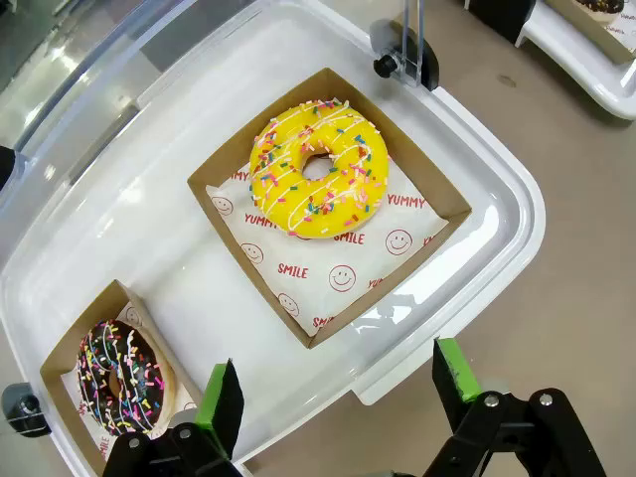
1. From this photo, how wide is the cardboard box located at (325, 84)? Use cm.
I'd put it at 13.5 centimeters.
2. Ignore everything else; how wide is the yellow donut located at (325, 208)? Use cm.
That'd be about 8.7 centimeters.
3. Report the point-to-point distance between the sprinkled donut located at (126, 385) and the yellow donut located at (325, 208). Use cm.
Just about 18.4 centimeters.
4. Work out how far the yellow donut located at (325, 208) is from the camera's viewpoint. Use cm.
Around 21.3 centimeters.
